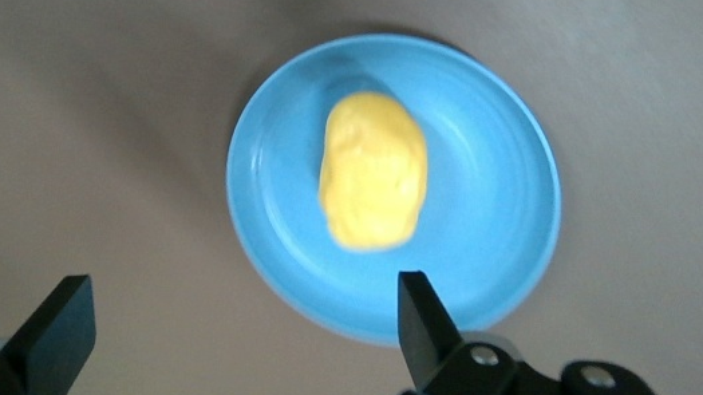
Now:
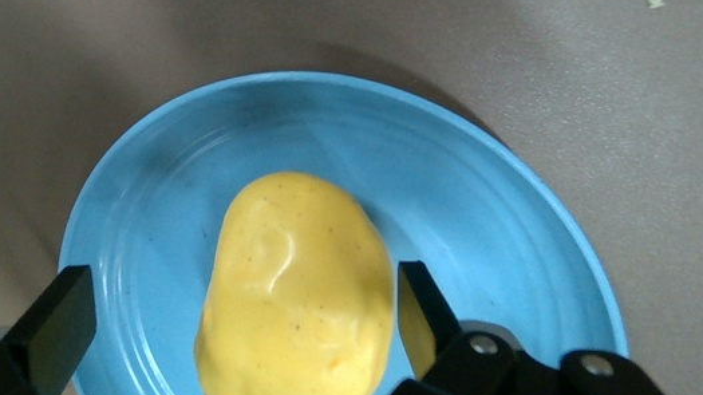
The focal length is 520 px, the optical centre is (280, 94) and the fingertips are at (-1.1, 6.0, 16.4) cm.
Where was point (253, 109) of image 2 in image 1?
[332, 62]
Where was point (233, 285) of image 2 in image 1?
[339, 152]
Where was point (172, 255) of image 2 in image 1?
[290, 158]
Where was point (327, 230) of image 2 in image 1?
[385, 119]
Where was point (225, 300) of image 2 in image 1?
[335, 161]
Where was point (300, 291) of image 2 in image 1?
[374, 150]
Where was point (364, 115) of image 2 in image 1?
[398, 57]
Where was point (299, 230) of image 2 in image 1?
[370, 121]
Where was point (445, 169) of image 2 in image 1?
[448, 82]
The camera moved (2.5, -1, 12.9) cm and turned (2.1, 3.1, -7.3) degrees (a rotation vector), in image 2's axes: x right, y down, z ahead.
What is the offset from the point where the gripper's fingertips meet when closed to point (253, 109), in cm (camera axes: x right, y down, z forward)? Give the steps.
Match in image 1: (332, 62)
Lens distortion: small
Corrected for the turn = (332, 62) rotated by (-2.1, -3.1, 7.3) degrees = (306, 86)
Shift in x = 306 - 253 = 53 px
Pixels from centre = 306 - 280 = 26 px
Depth = (focal length · move right - pixels from centre · move ahead) / shift = (520 · 2.5 - 26 · 12.9) / 53 = (1300 - 335.4) / 53 = 964.6 / 53 = 18.2 cm
Right of the camera = (x - centre x) · depth / focal length = (253 - 280) · 18.2 / 520 = -0.9 cm
Down from the camera = (y - centre y) · depth / focal length = (109 - 94) · 18.2 / 520 = 0.5 cm
From the fingertips = (right, down, depth) - fingertips = (-0.9, 0.5, 18.2) - (-1.1, 6.0, 16.4) = (0.2, -5.5, 1.8) cm
Between the fingers? no
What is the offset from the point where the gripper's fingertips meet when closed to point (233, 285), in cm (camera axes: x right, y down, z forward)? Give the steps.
Match in image 1: (339, 152)
Lens distortion: small
Corrected for the turn = (339, 152) rotated by (-2.1, -3.1, 7.3) degrees = (302, 176)
Shift in y = 176 - 285 = -109 px
Pixels from centre = 176 - 94 = 82 px
Depth = (focal length · move down - pixels from centre · move ahead) / shift = (520 · (-1) - 82 · 12.9) / (-109) = (-520 - 1057.8) / (-109) = -1577.8 / (-109) = 14.5 cm
Right of the camera = (x - centre x) · depth / focal length = (233 - 280) · 14.5 / 520 = -1.3 cm
Down from the camera = (y - centre y) · depth / focal length = (285 - 94) · 14.5 / 520 = 5.3 cm
From the fingertips = (right, down, depth) - fingertips = (-1.3, 5.3, 14.5) - (-1.1, 6.0, 16.4) = (-0.2, -0.7, -1.9) cm
Between the fingers? yes
